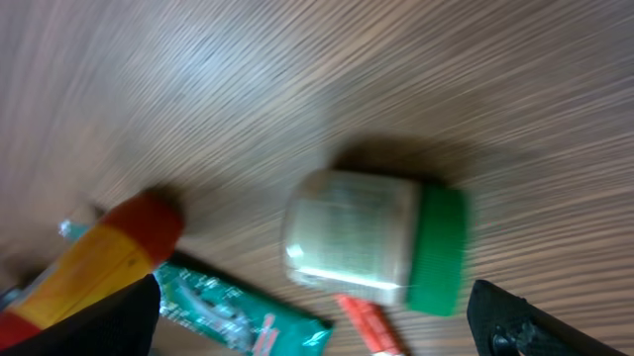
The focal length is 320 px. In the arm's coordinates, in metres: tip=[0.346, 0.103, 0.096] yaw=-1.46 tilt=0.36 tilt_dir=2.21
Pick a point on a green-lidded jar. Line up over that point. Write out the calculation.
Green-lidded jar: pixel (374, 226)
Where the gripper would land: (375, 134)
Gap right in the picture ≈ 0.010 m
Gap up in the picture ≈ -0.024 m
Picture right, in the arm's axes = (cos(yaw), sin(yaw)) = (cos(-1.46), sin(-1.46)) = (0.111, -0.994)
Picture up, in the arm's axes = (-sin(yaw), cos(yaw)) = (0.994, 0.111)
Move = gap right * picture right + gap up * picture up = 0.010 * (0.111, -0.994) + (-0.024) * (0.994, 0.111) = (-0.023, -0.013) m
New position = tip + move = (0.346, 0.103) + (-0.023, -0.013) = (0.323, 0.090) m
Length of the move = sqrt((-0.023)^2 + (-0.013)^2) = 0.026 m
Lined up before the move (within 0.02 m)? 0.026 >= 0.02, so no
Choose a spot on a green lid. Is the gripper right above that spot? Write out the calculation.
Green lid: pixel (441, 231)
Where the gripper would land: (375, 134)
Gap right in the picture ≈ 0.041 m
Gap up in the picture ≈ -0.024 m
Picture right, in the arm's axes = (cos(yaw), sin(yaw)) = (cos(-1.46), sin(-1.46)) = (0.111, -0.994)
Picture up, in the arm's axes = (-sin(yaw), cos(yaw)) = (0.994, 0.111)
Move = gap right * picture right + gap up * picture up = 0.041 * (0.111, -0.994) + (-0.024) * (0.994, 0.111) = (-0.019, -0.043) m
New position = tip + move = (0.346, 0.103) + (-0.019, -0.043) = (0.327, 0.060) m
Length of the move = sqrt((-0.019)^2 + (-0.043)^2) = 0.047 m
Lined up (within 0.02 m)? 0.047 >= 0.02, so no
